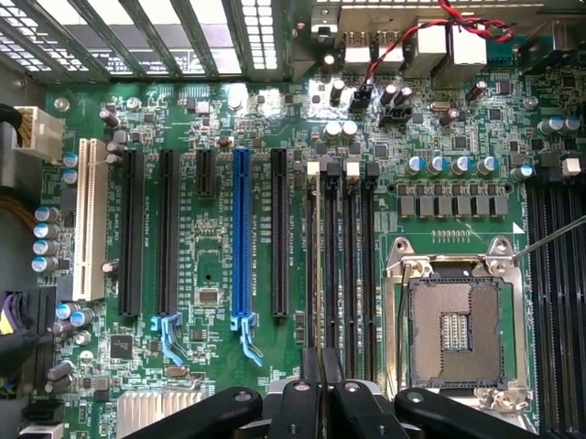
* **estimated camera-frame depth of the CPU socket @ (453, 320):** 19.7 cm
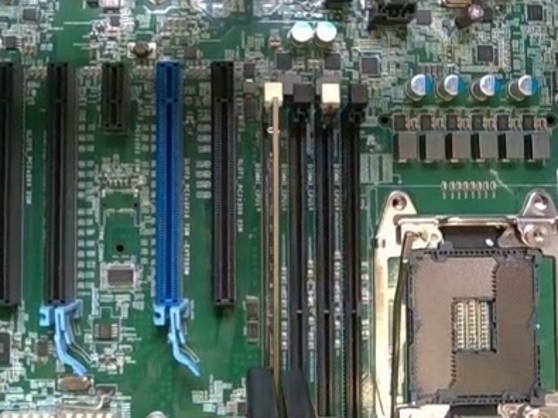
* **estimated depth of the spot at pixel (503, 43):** 22.6 cm
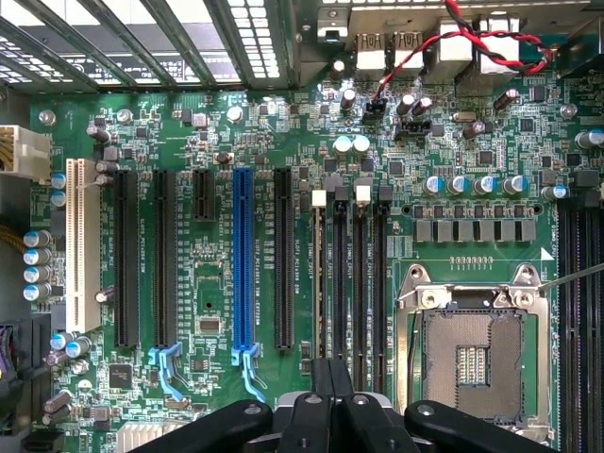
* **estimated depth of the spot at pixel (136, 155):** 19.6 cm
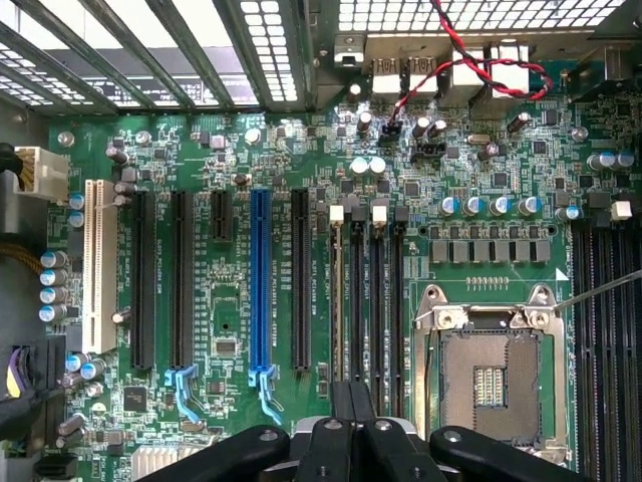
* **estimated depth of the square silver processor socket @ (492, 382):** 20.1 cm
